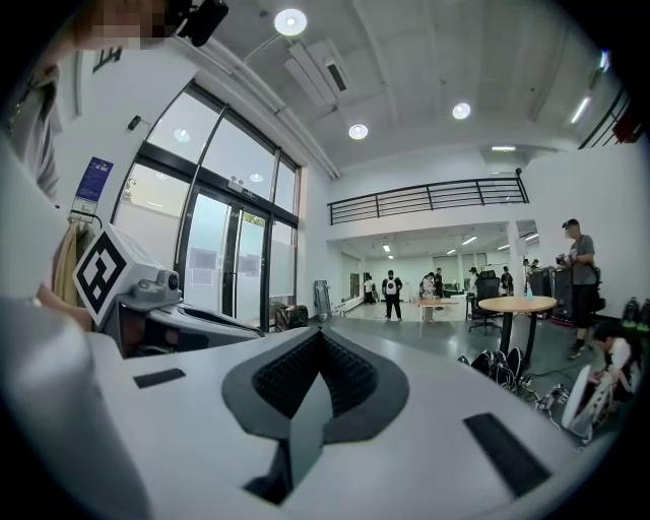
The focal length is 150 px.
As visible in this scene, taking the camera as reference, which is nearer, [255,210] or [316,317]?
[255,210]

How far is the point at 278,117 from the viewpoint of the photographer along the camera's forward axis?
2969 mm

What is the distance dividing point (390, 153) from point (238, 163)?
4.84 m

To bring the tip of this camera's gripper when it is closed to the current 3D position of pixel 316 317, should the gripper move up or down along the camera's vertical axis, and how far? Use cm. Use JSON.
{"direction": "down", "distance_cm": 172.0}

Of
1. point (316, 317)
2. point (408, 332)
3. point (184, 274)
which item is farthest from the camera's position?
point (316, 317)

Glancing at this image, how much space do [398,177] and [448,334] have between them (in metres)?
4.57

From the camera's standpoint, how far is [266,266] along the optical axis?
10.176 ft

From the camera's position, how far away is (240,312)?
8.120 feet

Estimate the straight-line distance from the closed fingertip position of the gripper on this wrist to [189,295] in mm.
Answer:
2550

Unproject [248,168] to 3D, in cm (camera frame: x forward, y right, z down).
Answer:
(281.9, -151.9, -181.0)

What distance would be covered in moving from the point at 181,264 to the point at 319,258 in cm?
342.0

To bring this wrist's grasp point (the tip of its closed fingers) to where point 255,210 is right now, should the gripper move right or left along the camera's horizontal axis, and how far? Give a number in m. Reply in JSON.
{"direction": "left", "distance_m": 1.332}

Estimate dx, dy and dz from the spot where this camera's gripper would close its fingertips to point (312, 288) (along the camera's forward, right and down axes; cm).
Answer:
(397.3, -21.6, 89.4)

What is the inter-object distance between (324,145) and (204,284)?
5.36 metres

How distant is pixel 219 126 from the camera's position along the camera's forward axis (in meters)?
2.11

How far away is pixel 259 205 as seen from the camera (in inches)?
117.78

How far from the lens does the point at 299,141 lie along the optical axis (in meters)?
3.85

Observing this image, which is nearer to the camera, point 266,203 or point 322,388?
point 322,388

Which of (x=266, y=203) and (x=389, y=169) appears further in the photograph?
(x=389, y=169)

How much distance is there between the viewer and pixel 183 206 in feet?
5.67

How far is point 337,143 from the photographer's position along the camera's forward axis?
458.0 centimetres

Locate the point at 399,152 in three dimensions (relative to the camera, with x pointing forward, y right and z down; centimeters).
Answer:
(439.9, 273.3, -349.4)

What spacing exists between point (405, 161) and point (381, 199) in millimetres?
1685

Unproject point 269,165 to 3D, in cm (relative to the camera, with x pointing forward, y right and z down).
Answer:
(341.7, -126.5, -221.7)

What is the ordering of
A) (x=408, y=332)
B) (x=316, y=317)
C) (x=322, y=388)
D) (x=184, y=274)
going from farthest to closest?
(x=316, y=317), (x=408, y=332), (x=184, y=274), (x=322, y=388)

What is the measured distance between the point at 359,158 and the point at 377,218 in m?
2.48

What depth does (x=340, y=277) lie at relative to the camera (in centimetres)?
584.4
